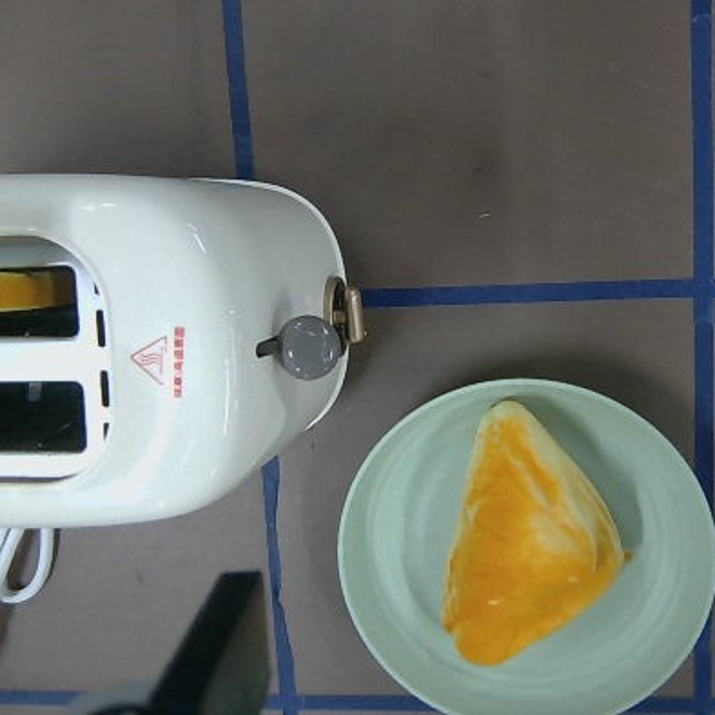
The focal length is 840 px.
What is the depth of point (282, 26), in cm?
43.7
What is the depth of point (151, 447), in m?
0.297
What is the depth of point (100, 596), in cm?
49.4
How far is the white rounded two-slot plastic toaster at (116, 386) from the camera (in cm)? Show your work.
Real size ≈ 12.4 cm
Edges: (116, 176), (116, 521)
Apparent size = 521 − 176 = 345 px
Distance = focal length × real size ÷ apparent size = 840 × 12.4 ÷ 345 = 30.2 cm
